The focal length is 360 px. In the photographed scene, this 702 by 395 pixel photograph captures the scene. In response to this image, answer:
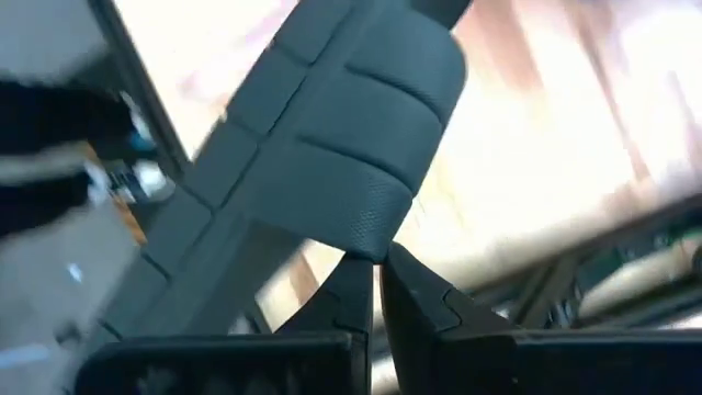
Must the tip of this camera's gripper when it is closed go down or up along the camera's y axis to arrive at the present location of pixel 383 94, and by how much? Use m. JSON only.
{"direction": "up", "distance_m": 0.045}

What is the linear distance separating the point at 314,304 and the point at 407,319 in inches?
0.89

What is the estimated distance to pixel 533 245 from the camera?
27.9 centimetres

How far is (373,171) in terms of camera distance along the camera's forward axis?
94 mm

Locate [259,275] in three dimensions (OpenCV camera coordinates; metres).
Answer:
(-0.029, 0.025, 0.112)

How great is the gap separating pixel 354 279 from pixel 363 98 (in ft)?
0.156

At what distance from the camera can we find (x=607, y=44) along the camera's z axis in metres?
0.265

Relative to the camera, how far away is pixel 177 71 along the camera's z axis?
27.2cm

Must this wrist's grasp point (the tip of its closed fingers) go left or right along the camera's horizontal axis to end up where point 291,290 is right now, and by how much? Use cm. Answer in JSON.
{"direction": "left", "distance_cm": 6.0}

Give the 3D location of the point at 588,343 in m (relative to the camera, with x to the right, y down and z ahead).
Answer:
(0.023, 0.014, 0.034)

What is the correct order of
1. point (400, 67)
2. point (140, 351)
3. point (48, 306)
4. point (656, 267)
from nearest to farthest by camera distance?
point (140, 351) → point (400, 67) → point (656, 267) → point (48, 306)

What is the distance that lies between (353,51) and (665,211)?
11.59 inches

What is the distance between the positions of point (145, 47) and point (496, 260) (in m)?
0.320

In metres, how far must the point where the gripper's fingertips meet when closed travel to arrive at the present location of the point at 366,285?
0.035

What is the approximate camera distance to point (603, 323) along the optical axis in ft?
0.859

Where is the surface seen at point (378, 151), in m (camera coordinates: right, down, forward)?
(0.008, -0.012, 0.094)

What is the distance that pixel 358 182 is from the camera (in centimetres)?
9.4

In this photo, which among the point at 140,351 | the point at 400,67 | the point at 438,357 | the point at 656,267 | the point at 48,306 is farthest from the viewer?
the point at 48,306

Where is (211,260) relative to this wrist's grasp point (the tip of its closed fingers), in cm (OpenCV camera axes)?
(-5.3, 0.1, 0.0)

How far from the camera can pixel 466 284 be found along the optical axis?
0.287 meters

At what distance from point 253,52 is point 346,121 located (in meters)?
0.201

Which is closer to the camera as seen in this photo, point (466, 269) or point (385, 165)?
point (385, 165)

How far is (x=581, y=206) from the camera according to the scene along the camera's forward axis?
274 mm

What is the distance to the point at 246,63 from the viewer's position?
266mm

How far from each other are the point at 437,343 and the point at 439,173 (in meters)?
0.231

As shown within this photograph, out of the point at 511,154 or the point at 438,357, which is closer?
the point at 438,357
